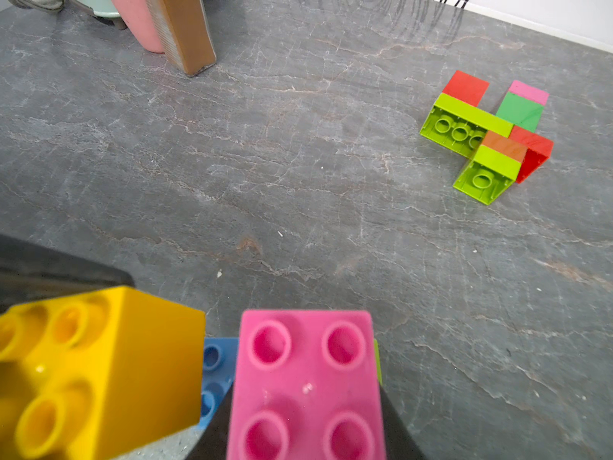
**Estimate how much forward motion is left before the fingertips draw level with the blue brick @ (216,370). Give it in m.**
0.007 m

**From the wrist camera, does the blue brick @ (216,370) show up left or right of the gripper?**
left

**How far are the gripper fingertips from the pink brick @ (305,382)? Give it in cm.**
4.6 cm

